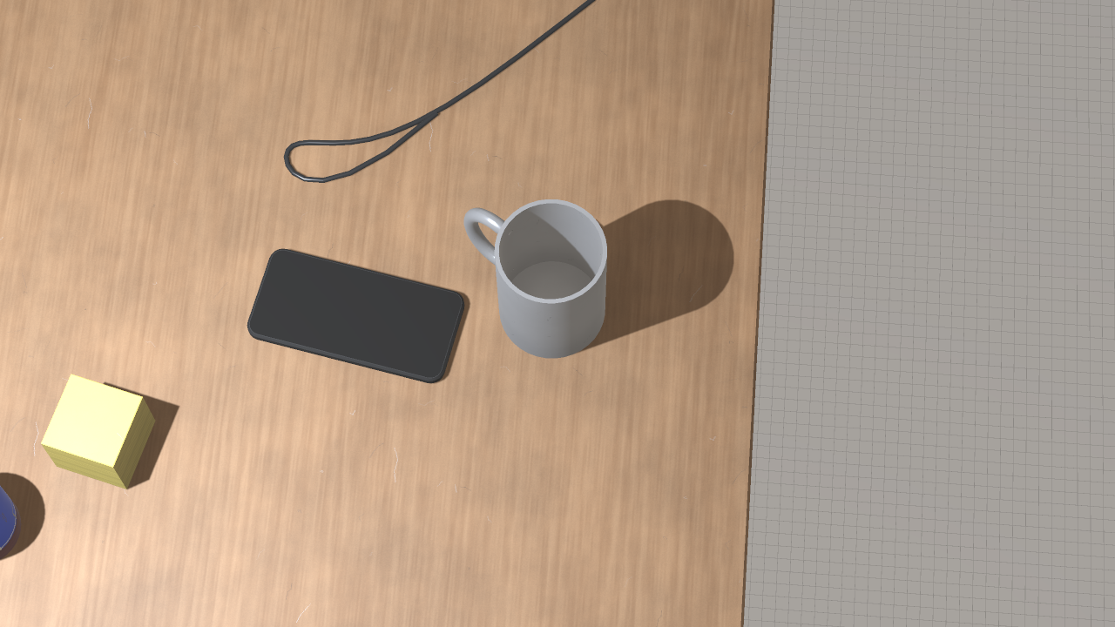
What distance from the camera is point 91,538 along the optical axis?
1596 mm

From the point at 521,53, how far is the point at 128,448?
0.411 meters

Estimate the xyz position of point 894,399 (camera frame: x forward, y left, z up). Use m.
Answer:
(2.338, -0.336, -0.086)

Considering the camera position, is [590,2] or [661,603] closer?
[661,603]

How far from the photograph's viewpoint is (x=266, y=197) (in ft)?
5.533

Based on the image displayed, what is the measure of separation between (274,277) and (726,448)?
1.116 ft

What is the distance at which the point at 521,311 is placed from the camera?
1.571 meters

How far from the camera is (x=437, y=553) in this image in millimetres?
1591

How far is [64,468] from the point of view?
1.613 m

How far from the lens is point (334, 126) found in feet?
5.598

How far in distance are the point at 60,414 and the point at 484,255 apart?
310mm

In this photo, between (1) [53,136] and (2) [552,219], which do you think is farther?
(1) [53,136]

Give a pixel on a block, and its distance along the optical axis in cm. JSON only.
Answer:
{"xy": [98, 431], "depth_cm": 156.8}

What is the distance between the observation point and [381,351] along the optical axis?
163.5 cm

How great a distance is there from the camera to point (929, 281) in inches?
93.81

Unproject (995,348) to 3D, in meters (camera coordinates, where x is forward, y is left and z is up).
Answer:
(2.356, -0.441, -0.036)

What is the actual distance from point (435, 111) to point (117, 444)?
13.49 inches

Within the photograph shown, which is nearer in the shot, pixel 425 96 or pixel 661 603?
pixel 661 603
